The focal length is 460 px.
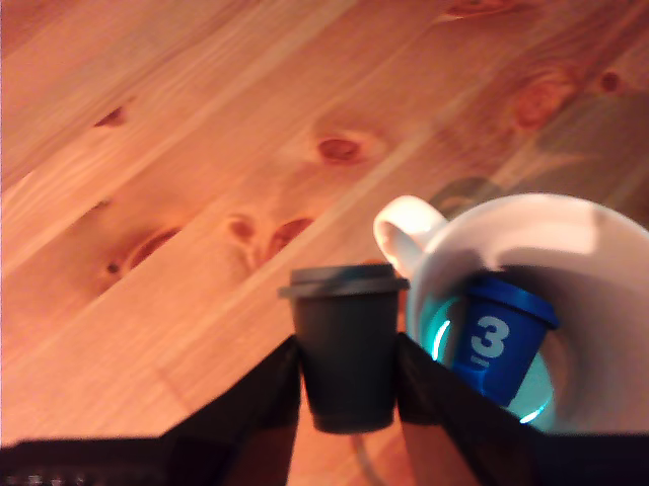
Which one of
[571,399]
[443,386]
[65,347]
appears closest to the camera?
[443,386]

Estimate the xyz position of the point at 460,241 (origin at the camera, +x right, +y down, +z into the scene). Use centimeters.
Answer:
(4.3, -0.2, 14.9)

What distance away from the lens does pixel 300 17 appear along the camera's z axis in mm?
287

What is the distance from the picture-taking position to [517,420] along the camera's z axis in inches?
3.23

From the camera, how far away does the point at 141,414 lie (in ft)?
0.688

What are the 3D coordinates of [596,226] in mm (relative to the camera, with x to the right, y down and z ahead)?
(81, -6, 138)

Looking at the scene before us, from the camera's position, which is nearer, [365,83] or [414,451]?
[414,451]

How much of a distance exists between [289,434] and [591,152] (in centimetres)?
21.2

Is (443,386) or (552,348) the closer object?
(443,386)

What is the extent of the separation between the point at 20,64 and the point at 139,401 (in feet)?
0.779

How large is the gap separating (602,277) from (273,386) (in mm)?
111

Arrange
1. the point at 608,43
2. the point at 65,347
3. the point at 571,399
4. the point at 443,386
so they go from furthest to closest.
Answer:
the point at 608,43
the point at 65,347
the point at 571,399
the point at 443,386

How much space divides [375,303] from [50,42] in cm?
31.0

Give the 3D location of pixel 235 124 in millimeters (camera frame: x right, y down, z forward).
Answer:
(-53, -71, 263)

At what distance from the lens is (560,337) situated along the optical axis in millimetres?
184

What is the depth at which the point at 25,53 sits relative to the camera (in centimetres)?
30.1

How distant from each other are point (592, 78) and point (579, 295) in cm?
15.3

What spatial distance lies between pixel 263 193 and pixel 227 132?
0.153 ft

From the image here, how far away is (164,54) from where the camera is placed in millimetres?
288

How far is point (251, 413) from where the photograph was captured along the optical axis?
8.4 centimetres

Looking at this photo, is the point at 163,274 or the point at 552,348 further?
the point at 163,274

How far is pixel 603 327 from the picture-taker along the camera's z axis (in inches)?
6.05

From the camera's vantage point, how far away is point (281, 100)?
266 mm
